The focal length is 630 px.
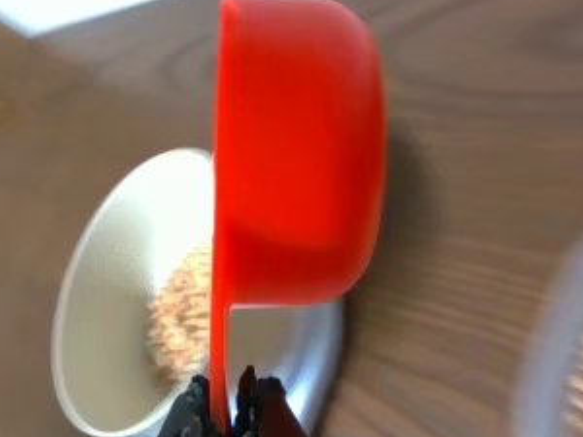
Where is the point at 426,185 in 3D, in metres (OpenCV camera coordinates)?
(0.076, -0.019, 0.373)

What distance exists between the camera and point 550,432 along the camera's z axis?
21.7 cm

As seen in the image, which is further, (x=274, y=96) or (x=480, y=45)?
(x=480, y=45)

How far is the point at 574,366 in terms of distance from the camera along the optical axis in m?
0.224

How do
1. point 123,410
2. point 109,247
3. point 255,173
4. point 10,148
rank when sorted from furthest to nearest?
1. point 10,148
2. point 109,247
3. point 123,410
4. point 255,173

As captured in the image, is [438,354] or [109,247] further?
[109,247]

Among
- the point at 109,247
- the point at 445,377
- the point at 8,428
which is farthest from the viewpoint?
the point at 8,428

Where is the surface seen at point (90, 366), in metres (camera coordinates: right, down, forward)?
(-0.129, 0.095, 0.393)

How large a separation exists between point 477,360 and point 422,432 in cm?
4.5

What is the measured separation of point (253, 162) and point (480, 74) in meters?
0.315

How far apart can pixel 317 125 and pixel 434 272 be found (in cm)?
26.8

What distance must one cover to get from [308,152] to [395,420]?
269mm

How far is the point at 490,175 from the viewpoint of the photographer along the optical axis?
34.9 centimetres

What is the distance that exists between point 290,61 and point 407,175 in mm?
297

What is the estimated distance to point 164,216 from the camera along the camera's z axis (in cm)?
40.8

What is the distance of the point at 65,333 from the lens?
15.63 inches

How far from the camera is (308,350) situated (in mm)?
354

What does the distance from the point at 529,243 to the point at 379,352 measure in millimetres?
96

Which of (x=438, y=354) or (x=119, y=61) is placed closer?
(x=438, y=354)

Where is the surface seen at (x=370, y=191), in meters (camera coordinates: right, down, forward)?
(0.012, -0.004, 0.101)

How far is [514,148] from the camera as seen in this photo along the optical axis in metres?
0.345

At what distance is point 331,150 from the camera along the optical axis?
9.6 centimetres

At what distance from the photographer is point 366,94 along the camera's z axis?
100mm
